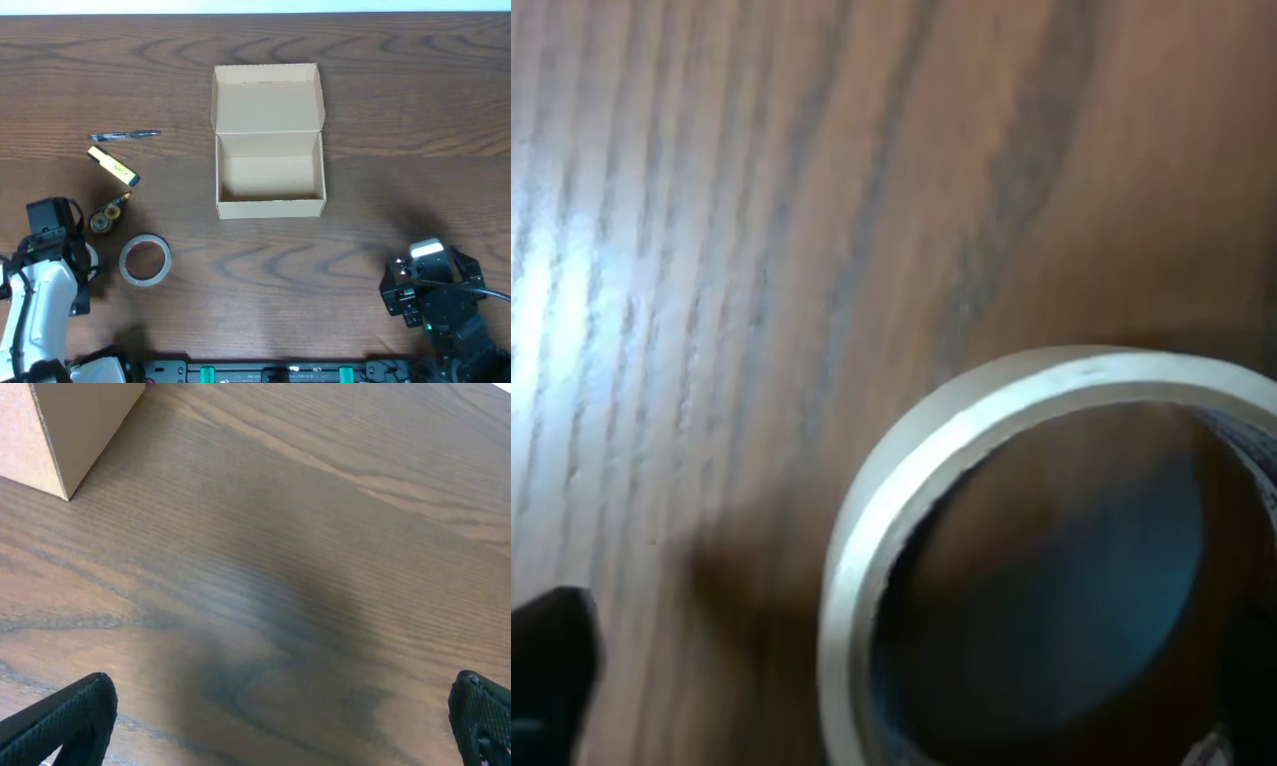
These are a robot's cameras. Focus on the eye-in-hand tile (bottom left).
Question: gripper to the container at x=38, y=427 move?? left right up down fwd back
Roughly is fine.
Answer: Left by 13 cm, up by 7 cm, forward by 12 cm

